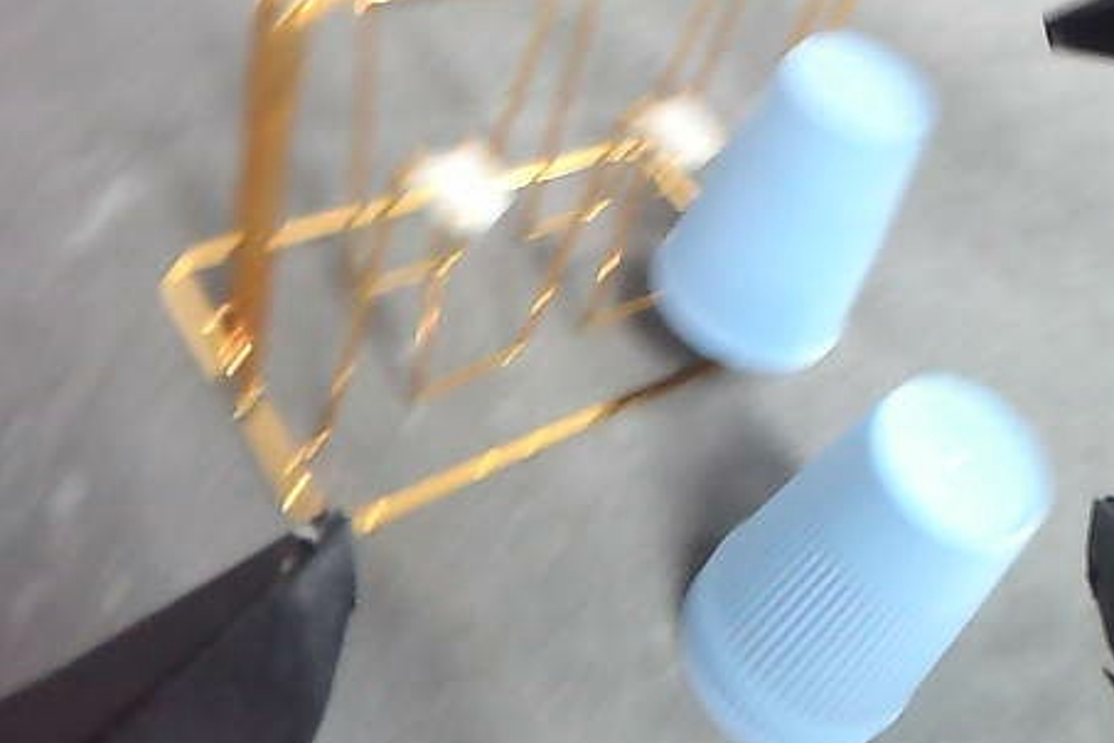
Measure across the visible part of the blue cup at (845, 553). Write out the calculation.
Physical size: about 6.8 cm
Endpoints: (773, 499), (956, 636)
Size in pixels = sqrt((956 - 773)^2 + (636 - 499)^2) = 229 px
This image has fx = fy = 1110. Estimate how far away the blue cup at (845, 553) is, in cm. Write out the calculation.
Distance from the camera = focal length * physical size / size in pixels = 1110 * 6.8 / 229 = 33.0 cm
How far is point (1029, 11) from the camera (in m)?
0.82
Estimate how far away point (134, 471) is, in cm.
36.7
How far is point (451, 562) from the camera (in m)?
0.39
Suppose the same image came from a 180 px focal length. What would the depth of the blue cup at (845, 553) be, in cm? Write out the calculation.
Distance from the camera = focal length * physical size / size in pixels = 180 * 6.8 / 229 = 5.3 cm
